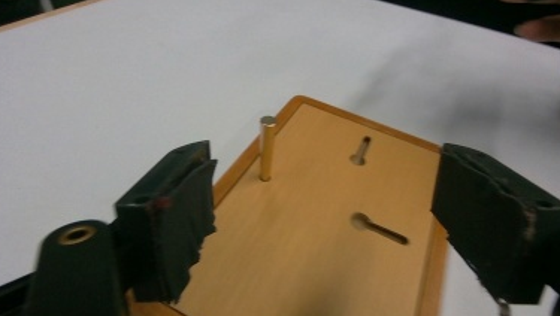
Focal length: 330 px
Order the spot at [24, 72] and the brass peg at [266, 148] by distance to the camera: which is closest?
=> brass peg at [266, 148]
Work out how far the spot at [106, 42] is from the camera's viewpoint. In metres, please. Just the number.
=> 0.315
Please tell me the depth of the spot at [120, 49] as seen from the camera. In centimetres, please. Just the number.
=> 30.7
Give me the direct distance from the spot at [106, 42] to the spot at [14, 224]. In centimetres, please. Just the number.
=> 20.4
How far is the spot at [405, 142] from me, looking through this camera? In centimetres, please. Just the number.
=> 21.1
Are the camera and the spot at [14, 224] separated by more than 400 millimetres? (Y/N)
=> N
